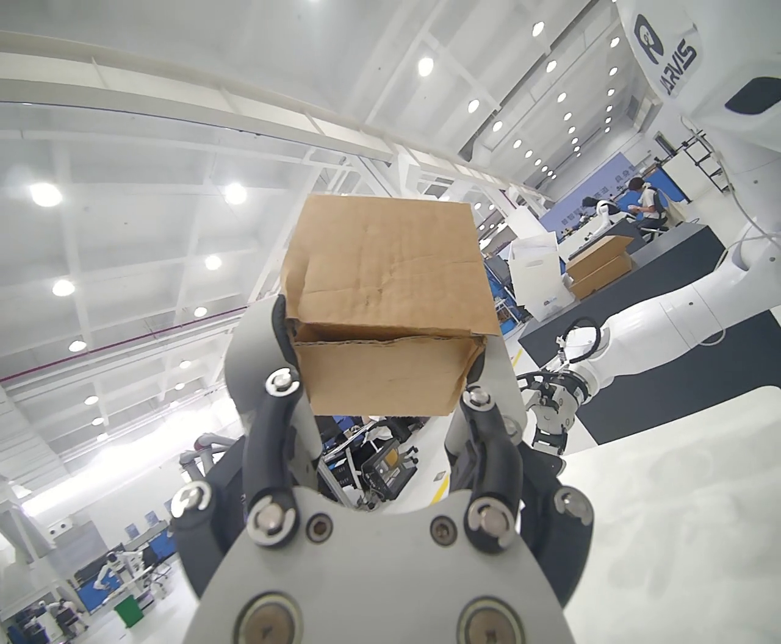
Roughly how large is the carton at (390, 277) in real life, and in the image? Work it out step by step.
Real size ≈ 10.2 cm
Edges: (390, 199), (390, 415)
Size in the image = 415 − 199 = 216 px
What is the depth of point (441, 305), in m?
0.10
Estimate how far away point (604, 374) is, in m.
0.48
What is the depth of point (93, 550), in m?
5.24
